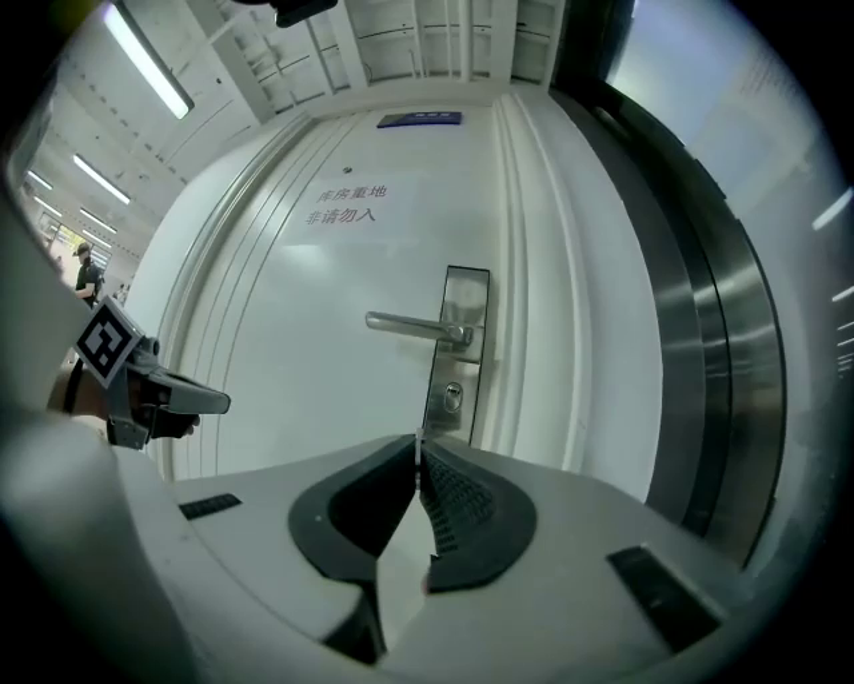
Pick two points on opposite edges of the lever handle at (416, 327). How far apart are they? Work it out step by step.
Real size ≈ 13.3 cm
Edges: (365, 318), (473, 337)
Size in the image = √((473 - 365)² + (337 - 318)²) = 110 px
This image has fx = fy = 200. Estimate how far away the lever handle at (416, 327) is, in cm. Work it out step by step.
Depth = focal length · real size / size in the image = 200 · 13.3 / 110 = 24.2 cm
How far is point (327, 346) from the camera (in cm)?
31.8
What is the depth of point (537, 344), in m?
0.24
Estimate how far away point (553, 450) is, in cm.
19.8
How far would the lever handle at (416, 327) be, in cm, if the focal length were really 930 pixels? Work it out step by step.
Depth = focal length · real size / size in the image = 930 · 13.3 / 110 = 112.4 cm
